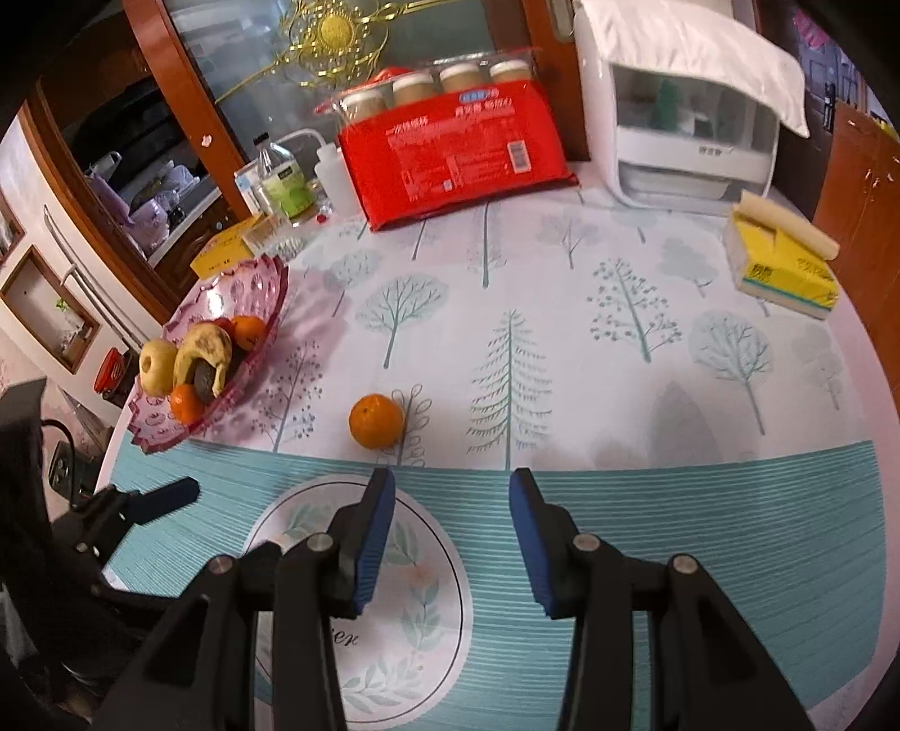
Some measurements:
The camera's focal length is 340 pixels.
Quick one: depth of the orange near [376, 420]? 9.4 inches
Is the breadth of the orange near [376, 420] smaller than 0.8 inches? no
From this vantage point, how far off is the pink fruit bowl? 15.0 inches
